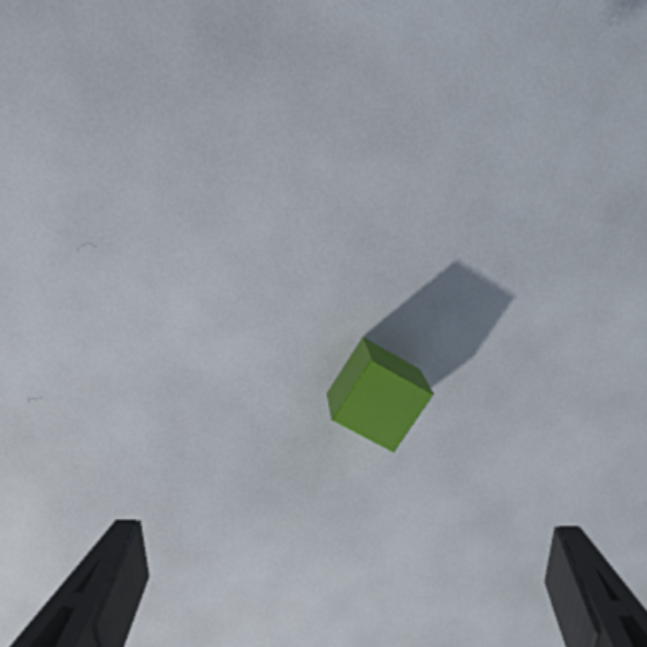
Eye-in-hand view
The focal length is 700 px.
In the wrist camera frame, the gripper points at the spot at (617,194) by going up.
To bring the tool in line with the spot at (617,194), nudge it right.
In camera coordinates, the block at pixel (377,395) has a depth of 0.199 metres.
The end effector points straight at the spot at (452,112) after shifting 0.028 metres right and 0.065 metres up.
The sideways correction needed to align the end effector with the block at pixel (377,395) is 0.008 metres right.
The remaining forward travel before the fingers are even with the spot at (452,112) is 0.106 metres.
